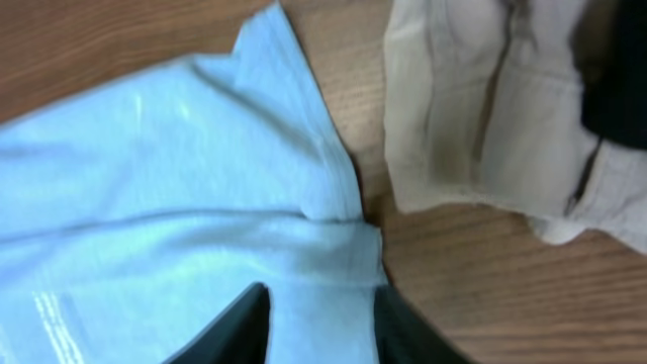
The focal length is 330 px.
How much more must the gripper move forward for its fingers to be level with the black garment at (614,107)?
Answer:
0.3 inches.
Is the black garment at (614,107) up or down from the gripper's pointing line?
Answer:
You'd move up.
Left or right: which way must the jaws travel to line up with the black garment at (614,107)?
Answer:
That's right.
